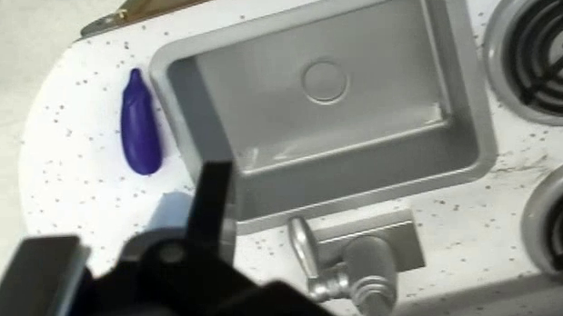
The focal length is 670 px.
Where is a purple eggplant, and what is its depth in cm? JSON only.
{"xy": [136, 120], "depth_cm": 51.1}
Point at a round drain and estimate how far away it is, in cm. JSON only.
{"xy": [323, 79], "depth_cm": 59.4}
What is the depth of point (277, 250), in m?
0.587
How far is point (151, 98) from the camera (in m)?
0.519
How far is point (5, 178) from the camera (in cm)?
121.0
